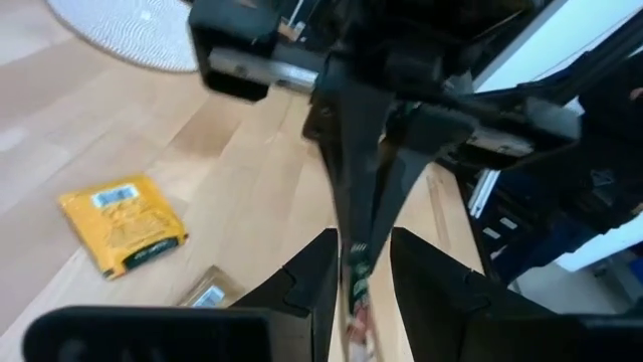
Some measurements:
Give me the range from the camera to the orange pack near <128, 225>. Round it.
That's 10 in.
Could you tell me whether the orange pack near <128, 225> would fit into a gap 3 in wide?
Yes
